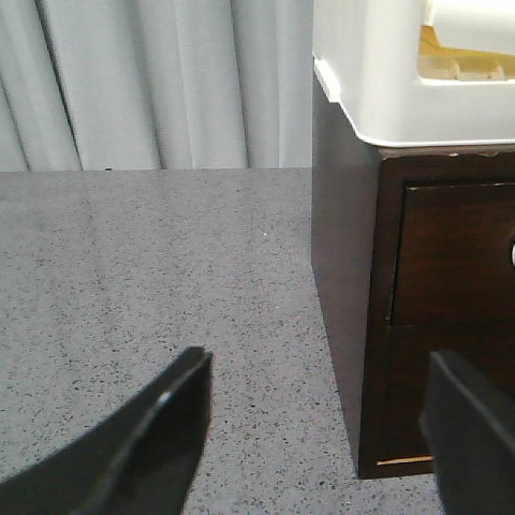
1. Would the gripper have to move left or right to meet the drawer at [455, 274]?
right
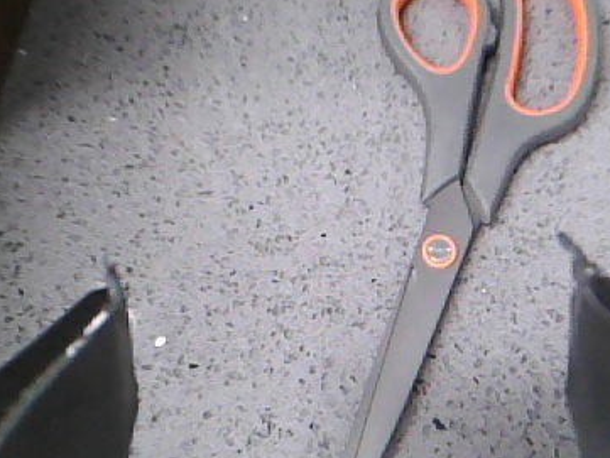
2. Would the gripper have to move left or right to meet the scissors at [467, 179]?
right
